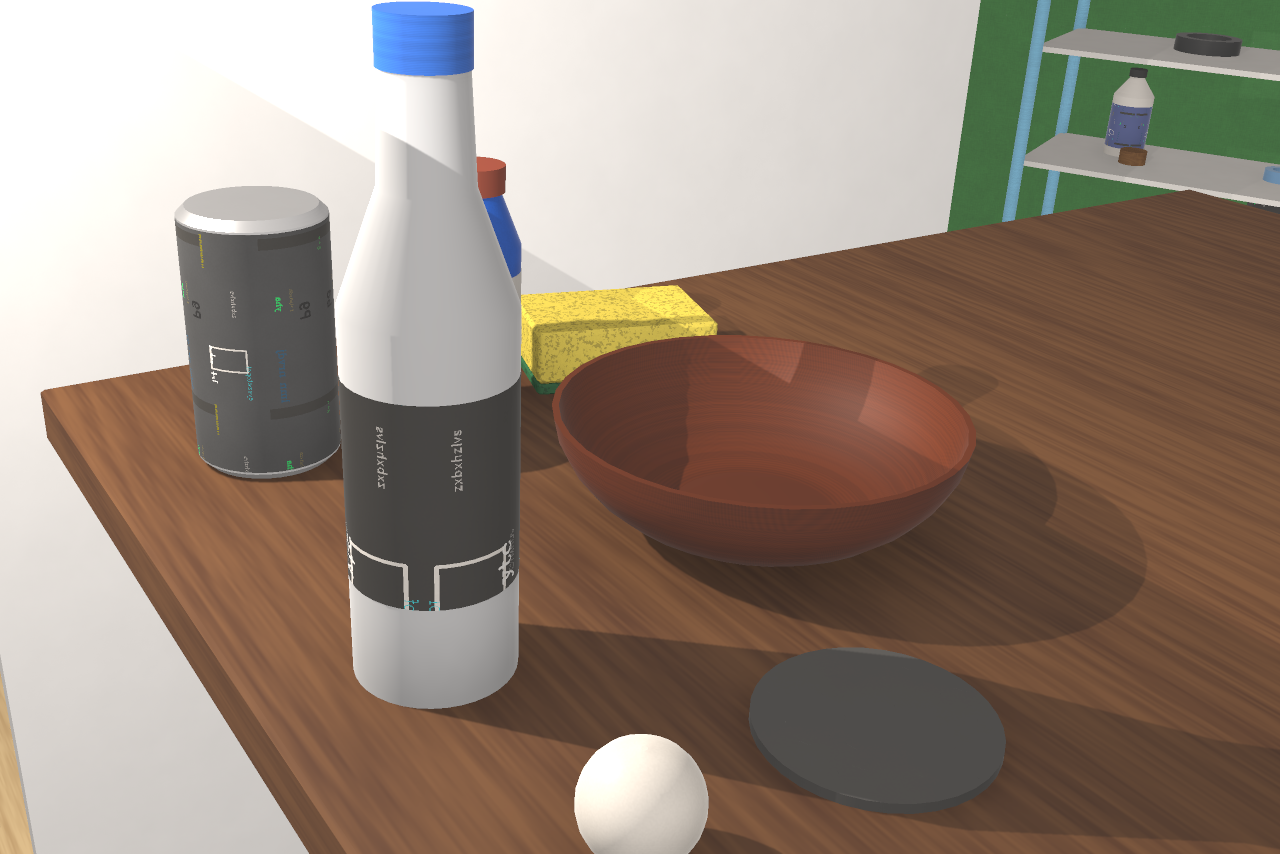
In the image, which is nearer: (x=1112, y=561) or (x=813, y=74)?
(x=1112, y=561)

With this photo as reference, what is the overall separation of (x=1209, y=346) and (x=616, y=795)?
1.979ft

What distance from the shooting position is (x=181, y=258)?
23.08 inches

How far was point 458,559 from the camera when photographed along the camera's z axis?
0.446m

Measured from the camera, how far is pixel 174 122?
3.177 feet

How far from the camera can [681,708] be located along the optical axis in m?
0.475

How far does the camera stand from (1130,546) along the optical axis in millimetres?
599

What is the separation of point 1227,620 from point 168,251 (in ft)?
2.535

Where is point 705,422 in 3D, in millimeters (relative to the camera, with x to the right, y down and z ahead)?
(32, -2, 659)

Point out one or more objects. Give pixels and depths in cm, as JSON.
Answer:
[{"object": "sponge", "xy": [600, 327], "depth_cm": 72.1}, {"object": "ball", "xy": [641, 798], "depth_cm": 38.1}]

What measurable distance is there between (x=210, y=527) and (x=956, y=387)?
0.411 meters

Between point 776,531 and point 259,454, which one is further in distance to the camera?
point 259,454

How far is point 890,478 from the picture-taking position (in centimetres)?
61.6

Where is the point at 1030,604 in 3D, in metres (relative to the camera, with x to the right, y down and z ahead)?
(0.160, 0.072, 0.550)

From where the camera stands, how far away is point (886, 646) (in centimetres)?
51.7

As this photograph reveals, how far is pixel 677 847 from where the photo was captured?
0.385 m

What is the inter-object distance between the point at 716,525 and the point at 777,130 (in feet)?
2.780

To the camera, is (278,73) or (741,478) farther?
(278,73)
